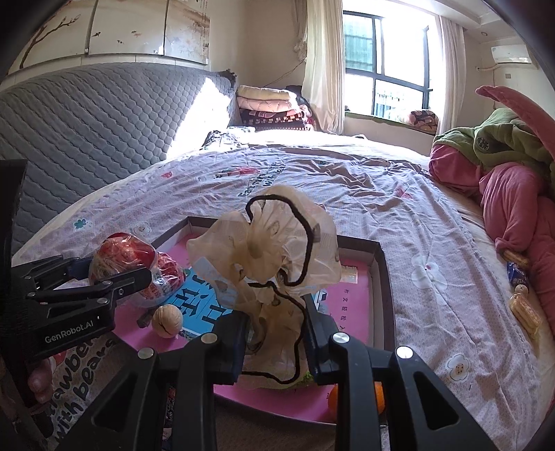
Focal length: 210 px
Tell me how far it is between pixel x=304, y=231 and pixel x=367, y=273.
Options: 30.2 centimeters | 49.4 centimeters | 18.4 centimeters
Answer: 18.4 centimeters
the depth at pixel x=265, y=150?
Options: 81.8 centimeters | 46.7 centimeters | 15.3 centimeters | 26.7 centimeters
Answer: 81.8 centimeters
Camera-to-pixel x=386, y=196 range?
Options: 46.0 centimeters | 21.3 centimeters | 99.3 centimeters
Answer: 46.0 centimeters
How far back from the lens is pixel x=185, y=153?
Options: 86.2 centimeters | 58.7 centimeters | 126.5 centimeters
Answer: 86.2 centimeters
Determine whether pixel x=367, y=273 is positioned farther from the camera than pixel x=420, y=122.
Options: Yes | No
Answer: No
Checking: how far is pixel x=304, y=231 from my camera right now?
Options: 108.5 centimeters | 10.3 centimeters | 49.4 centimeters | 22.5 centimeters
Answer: 10.3 centimeters
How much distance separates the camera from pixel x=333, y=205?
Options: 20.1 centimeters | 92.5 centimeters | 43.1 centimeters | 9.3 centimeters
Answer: 43.1 centimeters
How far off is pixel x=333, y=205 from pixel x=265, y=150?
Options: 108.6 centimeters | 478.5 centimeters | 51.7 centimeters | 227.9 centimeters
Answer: 51.7 centimeters
